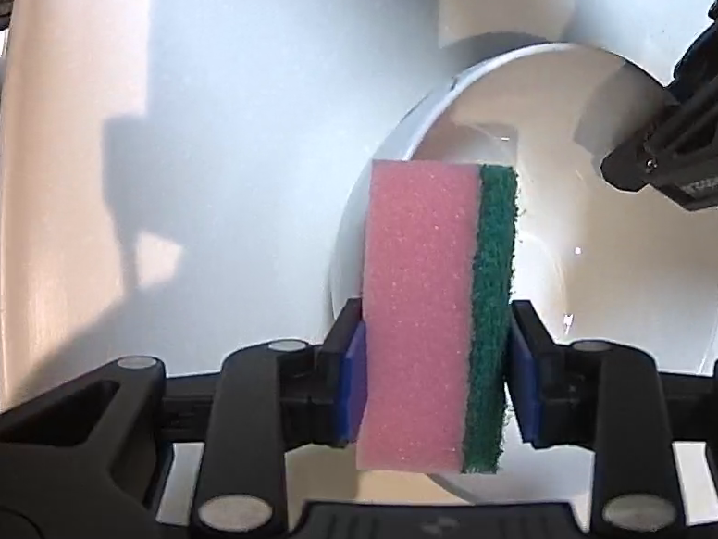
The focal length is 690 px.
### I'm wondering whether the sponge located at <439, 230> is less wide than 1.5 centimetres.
no

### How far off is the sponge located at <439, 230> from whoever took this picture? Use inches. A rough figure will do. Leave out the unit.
5

